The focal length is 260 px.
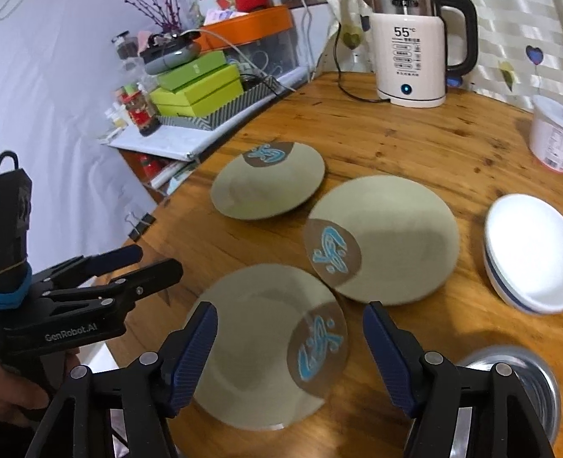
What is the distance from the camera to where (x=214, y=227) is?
32.0 cm

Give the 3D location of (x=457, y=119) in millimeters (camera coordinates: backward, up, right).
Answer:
(-347, 194, 305)

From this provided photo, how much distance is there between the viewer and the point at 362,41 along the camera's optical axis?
0.523 meters

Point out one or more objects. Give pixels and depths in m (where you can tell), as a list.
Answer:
- steel bowl [543, 396]
- white tub [556, 132]
- larger bowl [535, 253]
- electric kettle [413, 43]: 0.304 m

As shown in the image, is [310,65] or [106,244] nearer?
[310,65]

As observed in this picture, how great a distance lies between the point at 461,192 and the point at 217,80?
529 mm

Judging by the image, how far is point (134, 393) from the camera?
0.174 feet

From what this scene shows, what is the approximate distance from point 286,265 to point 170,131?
55.8 cm

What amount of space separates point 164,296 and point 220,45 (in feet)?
2.088

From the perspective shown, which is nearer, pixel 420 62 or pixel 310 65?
pixel 420 62

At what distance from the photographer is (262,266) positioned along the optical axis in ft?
0.809

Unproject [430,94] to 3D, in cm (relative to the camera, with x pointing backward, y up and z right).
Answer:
(-36.8, 24.6, 26.7)

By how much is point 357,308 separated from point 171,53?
62.7cm

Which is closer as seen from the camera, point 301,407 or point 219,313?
point 301,407

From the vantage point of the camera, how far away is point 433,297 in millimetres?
193

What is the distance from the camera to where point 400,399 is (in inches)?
2.44

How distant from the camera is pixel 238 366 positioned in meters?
0.198

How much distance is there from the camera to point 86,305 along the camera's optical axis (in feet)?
0.338
